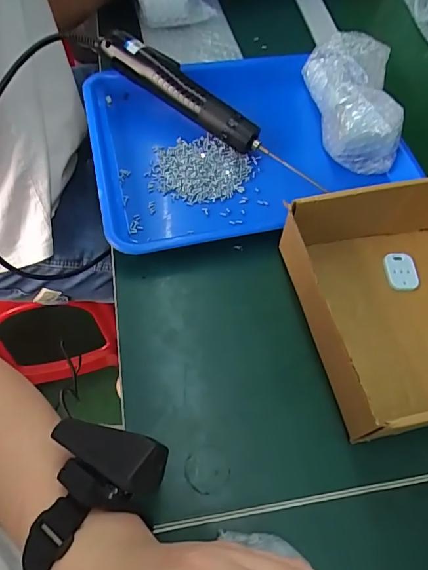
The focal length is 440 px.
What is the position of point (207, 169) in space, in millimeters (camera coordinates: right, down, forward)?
(-7, -125, 468)

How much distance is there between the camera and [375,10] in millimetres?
883

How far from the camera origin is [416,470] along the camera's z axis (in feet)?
1.109

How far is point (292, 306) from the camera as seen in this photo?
0.400 m

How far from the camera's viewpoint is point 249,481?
1.060ft

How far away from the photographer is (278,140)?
20.80 inches

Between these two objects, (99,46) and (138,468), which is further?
(99,46)

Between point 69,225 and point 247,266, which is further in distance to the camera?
point 69,225

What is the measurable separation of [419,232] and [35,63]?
0.468 metres

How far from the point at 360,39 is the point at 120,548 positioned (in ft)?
1.867

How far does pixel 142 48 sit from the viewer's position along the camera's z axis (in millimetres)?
463

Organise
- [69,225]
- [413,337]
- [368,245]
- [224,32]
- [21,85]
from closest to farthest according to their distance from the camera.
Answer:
[413,337] < [368,245] < [21,85] < [224,32] < [69,225]

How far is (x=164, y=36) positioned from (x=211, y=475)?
1.820ft

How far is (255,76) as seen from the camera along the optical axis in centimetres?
52.6

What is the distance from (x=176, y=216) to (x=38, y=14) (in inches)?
11.03

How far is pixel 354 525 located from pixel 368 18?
0.947 m

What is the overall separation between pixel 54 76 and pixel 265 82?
0.835 feet

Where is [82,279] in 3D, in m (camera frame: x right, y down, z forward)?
(-0.199, -0.008, 0.658)

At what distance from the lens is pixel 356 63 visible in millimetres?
481

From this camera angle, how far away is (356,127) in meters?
0.445

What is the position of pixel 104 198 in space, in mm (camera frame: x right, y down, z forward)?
(-104, -82, 412)

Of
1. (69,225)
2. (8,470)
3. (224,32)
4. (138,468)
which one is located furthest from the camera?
(69,225)

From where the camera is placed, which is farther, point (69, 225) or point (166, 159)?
point (69, 225)
